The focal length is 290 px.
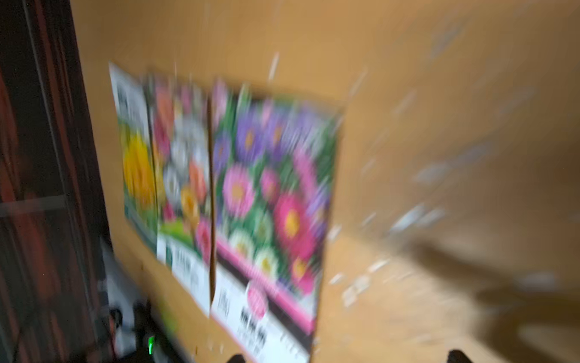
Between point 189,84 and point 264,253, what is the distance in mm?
132

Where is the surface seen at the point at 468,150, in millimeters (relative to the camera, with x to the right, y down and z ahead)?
(59, -9, 87)

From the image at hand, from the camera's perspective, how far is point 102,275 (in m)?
0.642

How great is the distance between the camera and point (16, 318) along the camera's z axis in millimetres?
573

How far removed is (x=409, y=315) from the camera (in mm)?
111

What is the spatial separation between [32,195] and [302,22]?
1.968ft

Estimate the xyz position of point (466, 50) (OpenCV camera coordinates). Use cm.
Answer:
(5.6, -3.8, 8.5)

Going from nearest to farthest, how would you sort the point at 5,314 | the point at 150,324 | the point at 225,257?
1. the point at 225,257
2. the point at 150,324
3. the point at 5,314

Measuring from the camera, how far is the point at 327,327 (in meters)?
0.152

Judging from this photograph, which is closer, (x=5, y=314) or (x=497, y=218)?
(x=497, y=218)

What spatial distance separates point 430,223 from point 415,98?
0.141 ft

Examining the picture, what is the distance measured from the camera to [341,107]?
126mm

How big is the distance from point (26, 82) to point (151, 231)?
34.1 cm

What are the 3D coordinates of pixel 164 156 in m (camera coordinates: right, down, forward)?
(-0.114, -0.021, 0.298)

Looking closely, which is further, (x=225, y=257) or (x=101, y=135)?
(x=101, y=135)

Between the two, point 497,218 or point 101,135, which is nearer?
point 497,218

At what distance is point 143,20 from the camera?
0.932ft

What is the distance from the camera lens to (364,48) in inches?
4.50

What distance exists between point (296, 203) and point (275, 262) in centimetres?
4.5

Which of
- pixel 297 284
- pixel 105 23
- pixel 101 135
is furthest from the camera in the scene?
pixel 101 135

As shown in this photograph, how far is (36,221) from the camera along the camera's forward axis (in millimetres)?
564

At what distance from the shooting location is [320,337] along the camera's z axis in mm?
158

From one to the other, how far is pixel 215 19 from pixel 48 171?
0.513 metres
